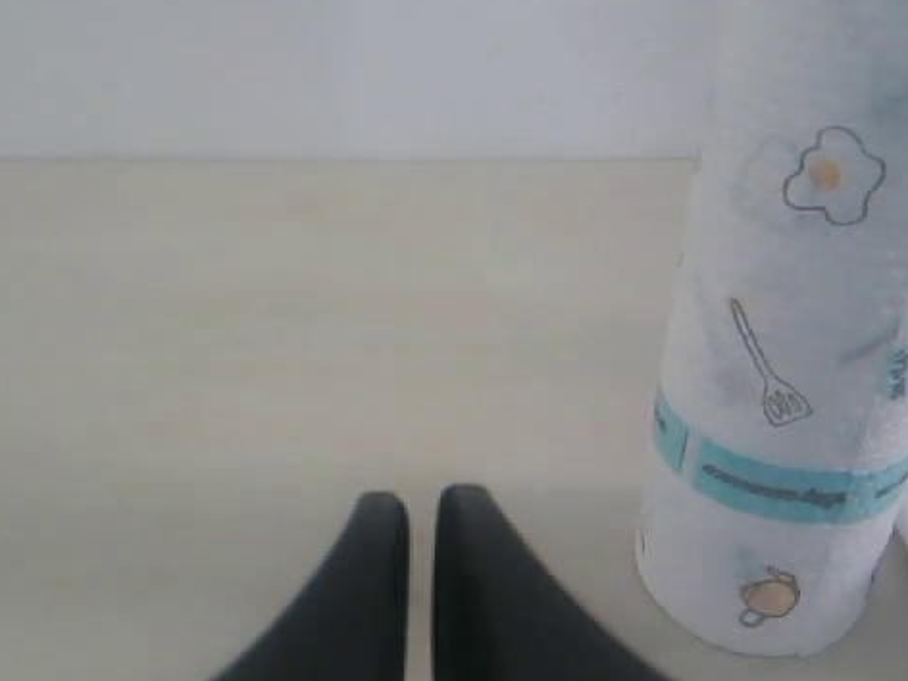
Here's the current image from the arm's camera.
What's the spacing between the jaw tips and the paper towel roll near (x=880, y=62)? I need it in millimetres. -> around 173mm
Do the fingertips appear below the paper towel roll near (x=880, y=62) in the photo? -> yes
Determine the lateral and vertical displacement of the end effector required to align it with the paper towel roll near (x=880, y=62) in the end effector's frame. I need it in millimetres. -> right by 103mm and up by 56mm
